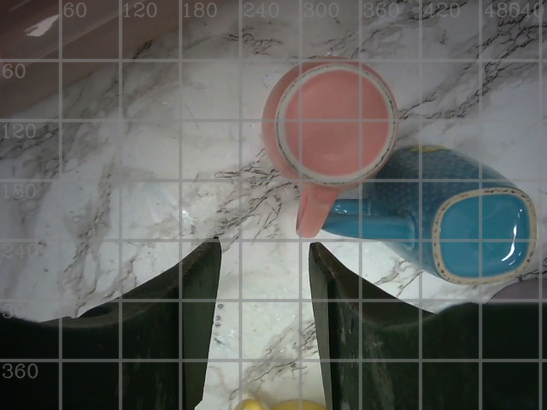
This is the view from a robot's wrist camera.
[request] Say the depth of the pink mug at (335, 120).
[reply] about 15.7 centimetres
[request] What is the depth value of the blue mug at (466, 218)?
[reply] about 16.2 centimetres
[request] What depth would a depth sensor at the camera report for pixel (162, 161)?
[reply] about 27.0 centimetres
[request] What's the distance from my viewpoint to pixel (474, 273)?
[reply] about 16.7 centimetres
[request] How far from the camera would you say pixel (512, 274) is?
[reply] about 16.7 centimetres
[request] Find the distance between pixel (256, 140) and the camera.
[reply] about 26.2 centimetres
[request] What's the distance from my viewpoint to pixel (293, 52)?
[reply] about 24.7 centimetres
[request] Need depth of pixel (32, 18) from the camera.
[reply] about 14.1 centimetres
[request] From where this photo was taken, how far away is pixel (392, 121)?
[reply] about 15.5 centimetres
